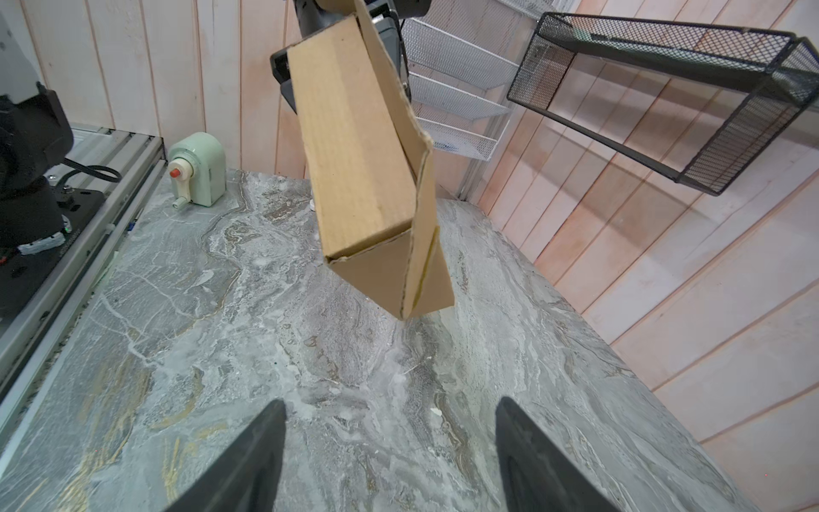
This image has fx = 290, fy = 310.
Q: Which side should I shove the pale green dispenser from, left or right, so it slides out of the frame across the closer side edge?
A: right
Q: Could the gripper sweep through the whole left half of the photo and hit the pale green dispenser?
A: yes
